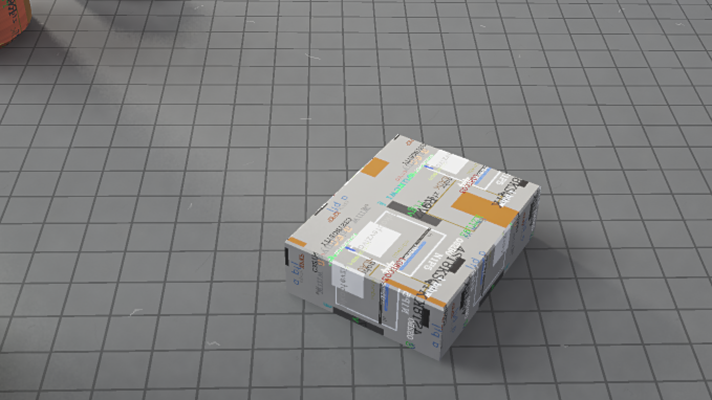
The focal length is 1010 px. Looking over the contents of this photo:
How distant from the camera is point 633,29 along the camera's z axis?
1.896 feet

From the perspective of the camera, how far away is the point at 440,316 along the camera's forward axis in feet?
1.188

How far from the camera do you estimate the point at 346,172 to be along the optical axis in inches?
18.39

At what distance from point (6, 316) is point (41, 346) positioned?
2.2 centimetres

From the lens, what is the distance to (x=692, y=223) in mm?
442

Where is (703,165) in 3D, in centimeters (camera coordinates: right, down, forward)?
(16.4, -1.6, 47.5)

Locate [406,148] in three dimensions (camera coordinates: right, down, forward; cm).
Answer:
(2.2, -2.2, 43.6)

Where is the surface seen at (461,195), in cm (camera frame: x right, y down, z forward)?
(4.3, -0.2, 41.1)

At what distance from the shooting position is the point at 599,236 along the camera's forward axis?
43.4 centimetres

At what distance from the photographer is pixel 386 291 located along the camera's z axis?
0.371 m

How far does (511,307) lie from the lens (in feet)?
1.311

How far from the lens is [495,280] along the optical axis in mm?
405

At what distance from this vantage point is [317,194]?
1.490 feet
